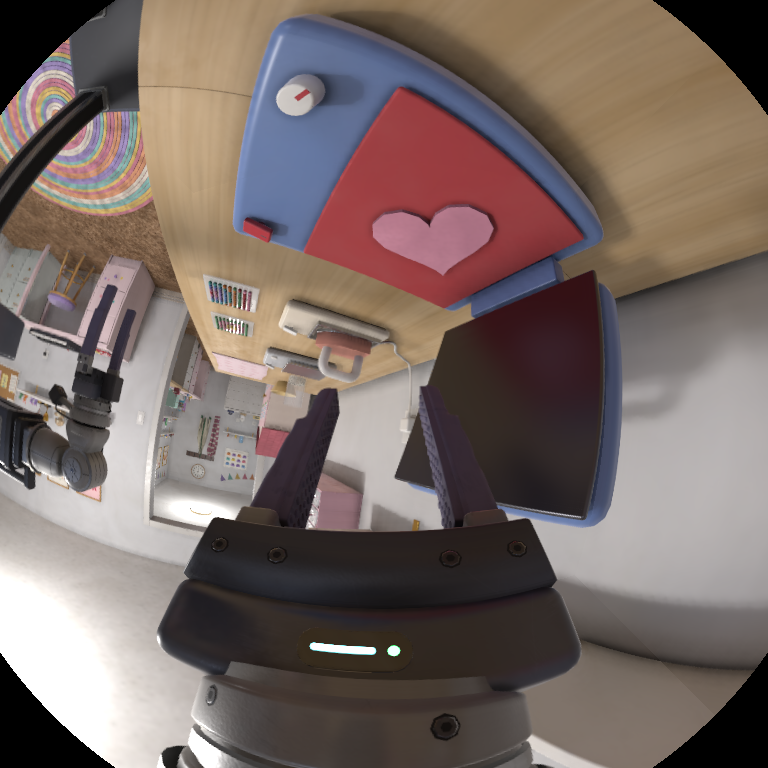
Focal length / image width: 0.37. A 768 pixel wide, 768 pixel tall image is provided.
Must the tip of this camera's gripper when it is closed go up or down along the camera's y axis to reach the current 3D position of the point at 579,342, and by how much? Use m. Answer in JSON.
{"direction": "up", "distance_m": 0.034}

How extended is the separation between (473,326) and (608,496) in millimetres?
186

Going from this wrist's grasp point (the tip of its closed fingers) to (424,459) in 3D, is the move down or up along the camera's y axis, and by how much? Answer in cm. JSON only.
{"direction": "down", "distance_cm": 5.0}

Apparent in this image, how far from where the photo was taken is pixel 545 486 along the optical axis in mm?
119

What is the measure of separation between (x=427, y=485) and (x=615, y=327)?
0.171 meters

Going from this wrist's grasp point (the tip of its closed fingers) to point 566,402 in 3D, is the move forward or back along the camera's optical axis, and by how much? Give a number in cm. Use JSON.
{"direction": "back", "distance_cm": 3.7}

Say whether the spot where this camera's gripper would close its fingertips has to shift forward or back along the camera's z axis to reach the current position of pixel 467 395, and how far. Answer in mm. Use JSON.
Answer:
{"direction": "forward", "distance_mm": 43}

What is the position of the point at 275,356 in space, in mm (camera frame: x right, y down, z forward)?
(-283, -72, 698)

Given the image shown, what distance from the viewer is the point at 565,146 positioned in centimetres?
12.2

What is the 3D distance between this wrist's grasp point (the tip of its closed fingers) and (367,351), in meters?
0.343

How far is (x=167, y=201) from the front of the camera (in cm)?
20.3

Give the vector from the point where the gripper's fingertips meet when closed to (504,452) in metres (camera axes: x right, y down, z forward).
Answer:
(0.075, 0.031, -0.014)

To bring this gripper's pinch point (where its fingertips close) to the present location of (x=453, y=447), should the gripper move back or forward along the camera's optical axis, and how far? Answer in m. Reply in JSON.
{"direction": "back", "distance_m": 0.064}

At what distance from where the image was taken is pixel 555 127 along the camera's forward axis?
0.110 meters

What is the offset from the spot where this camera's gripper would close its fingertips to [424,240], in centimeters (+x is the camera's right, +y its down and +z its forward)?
(3.3, -11.7, 2.4)

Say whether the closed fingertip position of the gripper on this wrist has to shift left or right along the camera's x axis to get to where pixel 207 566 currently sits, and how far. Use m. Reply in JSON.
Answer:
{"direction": "left", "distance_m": 0.036}

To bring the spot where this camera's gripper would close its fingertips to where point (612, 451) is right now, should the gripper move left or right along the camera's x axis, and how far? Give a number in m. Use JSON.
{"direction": "right", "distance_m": 0.118}

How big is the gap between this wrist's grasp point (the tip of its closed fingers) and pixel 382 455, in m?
0.629

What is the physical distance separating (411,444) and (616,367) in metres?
0.173

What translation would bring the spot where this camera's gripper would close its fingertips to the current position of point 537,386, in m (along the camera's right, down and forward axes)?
(0.097, -0.008, -0.013)
